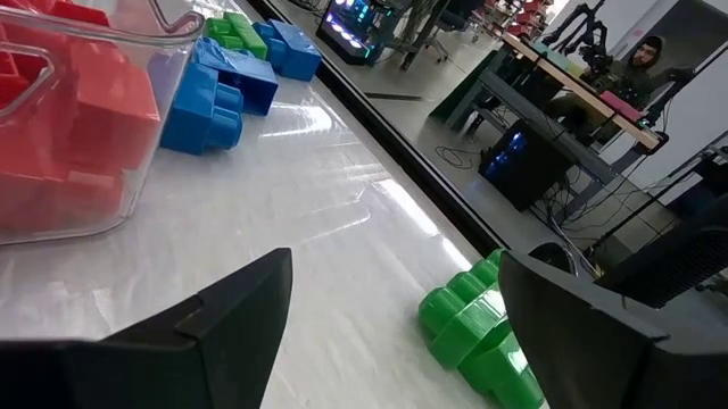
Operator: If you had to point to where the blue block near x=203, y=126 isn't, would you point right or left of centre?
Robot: Right
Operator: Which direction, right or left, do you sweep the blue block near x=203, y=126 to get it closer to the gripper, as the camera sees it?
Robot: Right
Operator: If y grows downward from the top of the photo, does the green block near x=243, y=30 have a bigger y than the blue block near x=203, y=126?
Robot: No
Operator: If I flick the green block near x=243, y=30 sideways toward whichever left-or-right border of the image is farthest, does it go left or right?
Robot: Right
